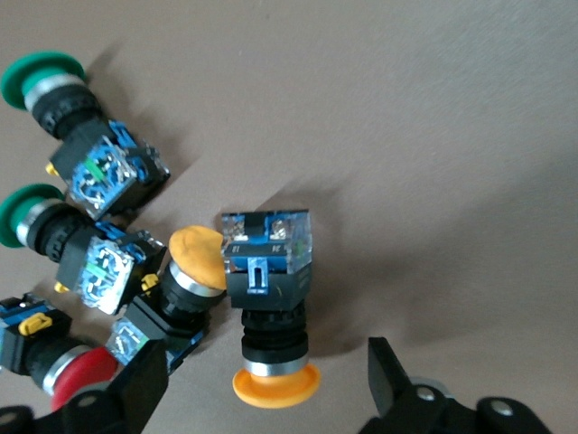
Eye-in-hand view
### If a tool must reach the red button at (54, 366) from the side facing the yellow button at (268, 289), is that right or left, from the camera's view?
right

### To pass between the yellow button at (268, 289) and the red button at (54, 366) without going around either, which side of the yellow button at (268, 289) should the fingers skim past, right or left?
left

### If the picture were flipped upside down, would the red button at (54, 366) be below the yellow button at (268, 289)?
no

